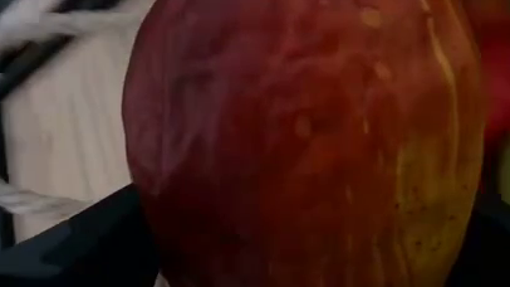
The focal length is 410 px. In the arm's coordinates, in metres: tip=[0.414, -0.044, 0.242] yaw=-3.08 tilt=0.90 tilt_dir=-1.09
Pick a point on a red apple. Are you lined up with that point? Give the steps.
Red apple: pixel (304, 145)
Spot straight below the gripper: (300, 193)
Error right in the picture ≈ 0.020 m
Error up in the picture ≈ -0.005 m (as if seen from straight overhead; perspective puts the point's pixel above the landing spot)
Picture right, in the arm's axes = (cos(yaw), sin(yaw)) = (cos(-3.08), sin(-3.08)) = (-0.998, -0.062)
Picture up, in the arm's axes = (-sin(yaw), cos(yaw)) = (0.062, -0.998)
Move = error right × picture right + error up × picture up = 0.020 × (-0.998, -0.062) + (-0.005) × (0.062, -0.998) = (-0.020, 0.004) m
New position = tip + move = (0.414, -0.044) + (-0.020, 0.004) = (0.394, -0.040) m
Distance to move = √((-0.020)² + 0.004²) = 0.02040 m
Lined up (within 0.02 m)? 0.02040 ≥ 0.02, so no
